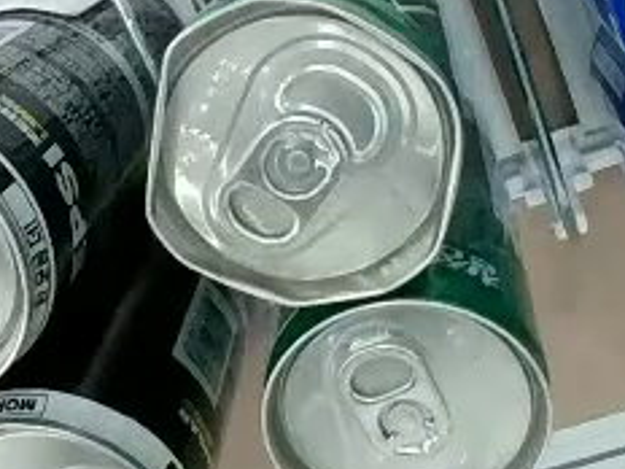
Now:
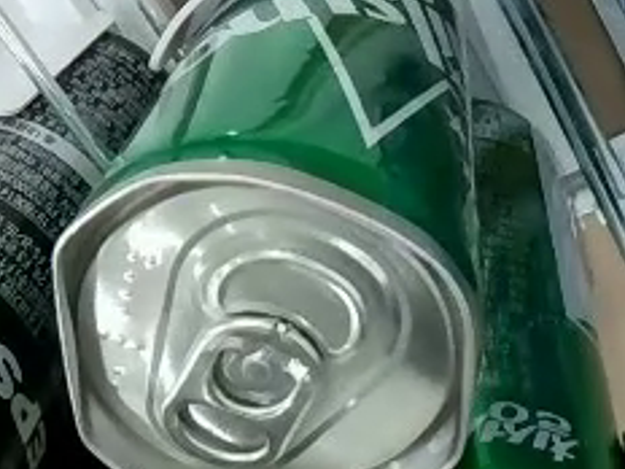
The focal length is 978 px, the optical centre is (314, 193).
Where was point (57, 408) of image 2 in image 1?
[94, 236]
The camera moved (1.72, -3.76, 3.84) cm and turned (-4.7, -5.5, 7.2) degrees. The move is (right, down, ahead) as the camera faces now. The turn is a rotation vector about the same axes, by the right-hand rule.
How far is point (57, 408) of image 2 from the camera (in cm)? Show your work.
Match in image 1: (94, 236)
Lens distortion: too large to triangulate
Estimated depth ~ 15.1 cm
